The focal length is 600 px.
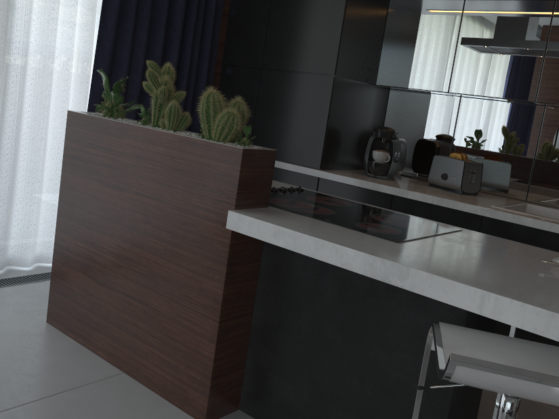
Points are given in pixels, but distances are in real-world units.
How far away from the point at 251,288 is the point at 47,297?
1.39 metres

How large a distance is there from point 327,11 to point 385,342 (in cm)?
227

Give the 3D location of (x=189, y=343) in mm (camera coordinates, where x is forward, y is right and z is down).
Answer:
(2125, -317, 470)

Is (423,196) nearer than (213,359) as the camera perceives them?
No

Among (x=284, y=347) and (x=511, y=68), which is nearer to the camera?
(x=284, y=347)

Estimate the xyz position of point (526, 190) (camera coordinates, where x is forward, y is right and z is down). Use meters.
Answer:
(3.51, 1.43, -0.11)

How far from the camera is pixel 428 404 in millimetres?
1767

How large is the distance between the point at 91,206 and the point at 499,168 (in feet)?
7.83

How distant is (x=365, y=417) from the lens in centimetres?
190

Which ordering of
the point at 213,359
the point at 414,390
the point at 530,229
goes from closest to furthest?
the point at 414,390
the point at 213,359
the point at 530,229

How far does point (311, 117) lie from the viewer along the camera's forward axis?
3.60 meters

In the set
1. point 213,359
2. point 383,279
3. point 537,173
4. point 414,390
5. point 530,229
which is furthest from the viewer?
point 537,173

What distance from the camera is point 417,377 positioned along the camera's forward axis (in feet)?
5.86

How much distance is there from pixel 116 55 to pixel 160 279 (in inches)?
70.9

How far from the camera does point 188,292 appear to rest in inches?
83.3

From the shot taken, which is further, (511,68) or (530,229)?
(511,68)

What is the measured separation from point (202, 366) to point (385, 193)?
1621 mm

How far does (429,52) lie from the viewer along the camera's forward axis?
3.61m

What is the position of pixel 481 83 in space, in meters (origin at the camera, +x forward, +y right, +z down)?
(3.43, 1.16, -0.72)

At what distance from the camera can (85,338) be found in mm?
2523

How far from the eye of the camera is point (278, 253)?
2081 millimetres

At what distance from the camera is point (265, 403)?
2153mm

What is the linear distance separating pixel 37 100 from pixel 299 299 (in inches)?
78.7
